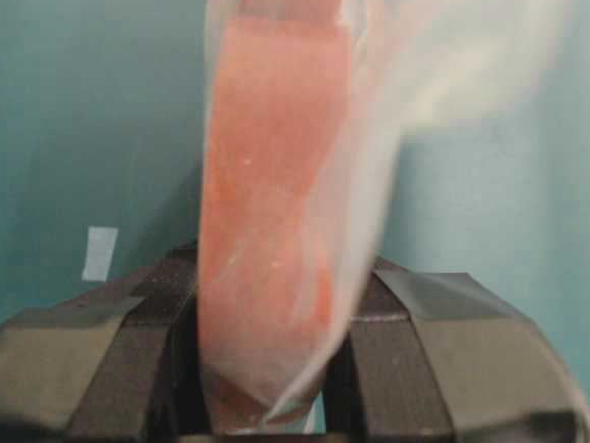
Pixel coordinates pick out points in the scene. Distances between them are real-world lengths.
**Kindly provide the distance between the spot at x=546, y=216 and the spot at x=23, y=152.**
13.3 cm

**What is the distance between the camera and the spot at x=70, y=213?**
15.8 cm

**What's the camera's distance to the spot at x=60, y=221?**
15.8 cm

